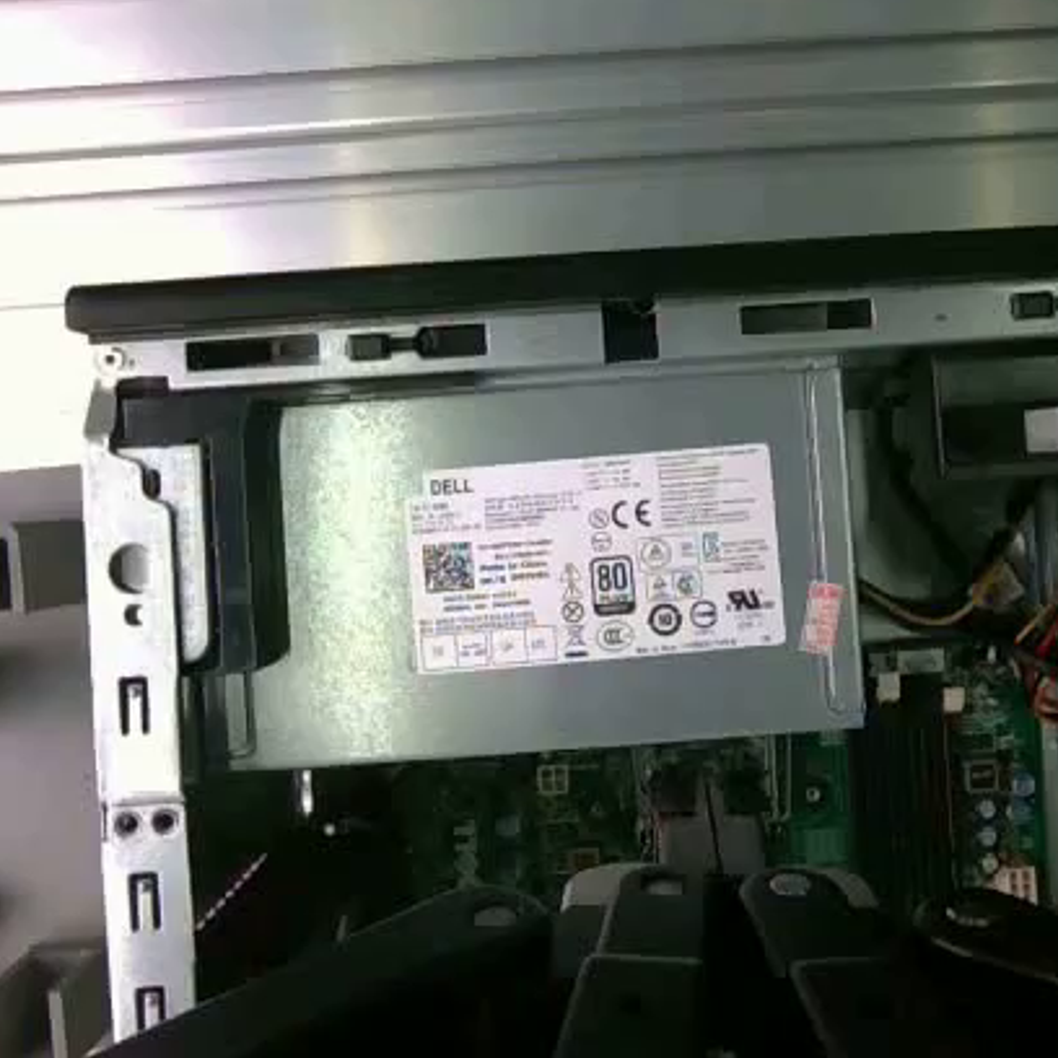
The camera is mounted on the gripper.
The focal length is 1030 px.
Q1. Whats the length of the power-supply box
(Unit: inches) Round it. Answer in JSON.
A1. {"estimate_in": 5}

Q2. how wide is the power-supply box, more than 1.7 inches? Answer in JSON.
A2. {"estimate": true}

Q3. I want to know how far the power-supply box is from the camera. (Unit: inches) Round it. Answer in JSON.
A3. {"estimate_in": 8}

